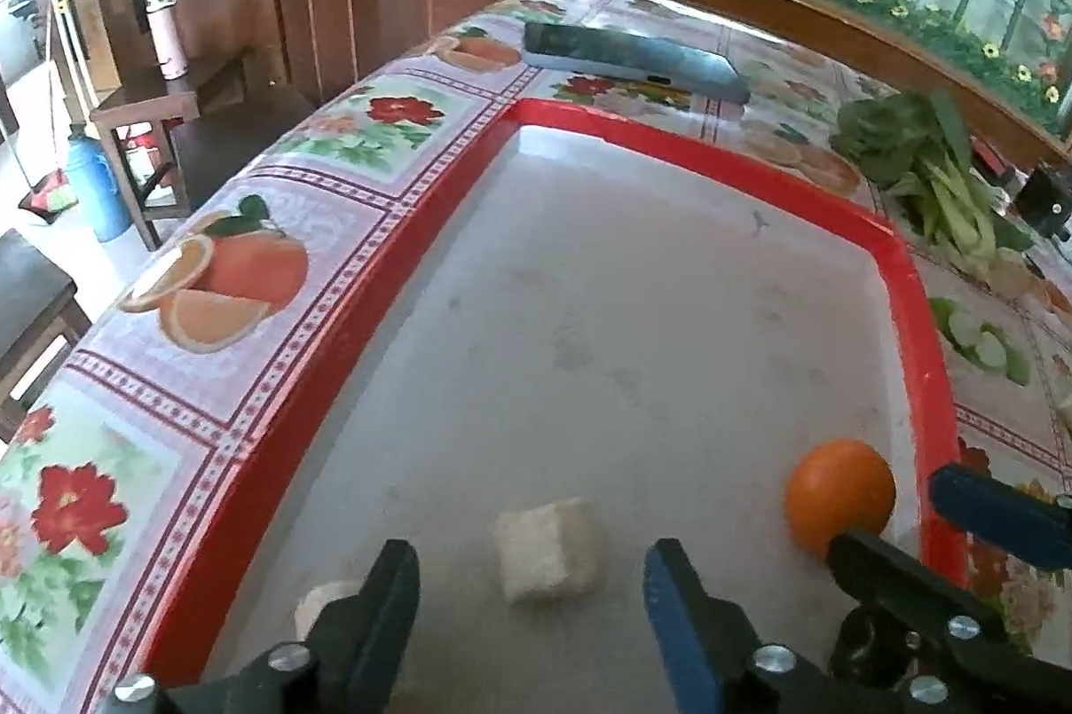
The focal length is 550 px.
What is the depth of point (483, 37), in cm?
32.7
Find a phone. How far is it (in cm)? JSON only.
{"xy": [626, 56], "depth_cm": 32.3}
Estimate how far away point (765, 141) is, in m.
0.299
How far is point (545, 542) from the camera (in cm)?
13.0
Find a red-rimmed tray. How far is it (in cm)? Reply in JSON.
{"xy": [932, 377], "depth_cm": 16.9}
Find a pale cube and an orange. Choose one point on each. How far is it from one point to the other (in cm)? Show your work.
Pale cube: pixel (547, 549), depth ~ 12.8 cm
Orange: pixel (839, 496), depth ~ 13.8 cm
Gap across the image ~ 8.5 cm
Depth gap = 13.8 - 12.8 = 1.0 cm
Total distance = sqrt(gap across the image**2 + depth gap**2) = sqrt(8.5**2 + 1.0**2) = 8.6 cm
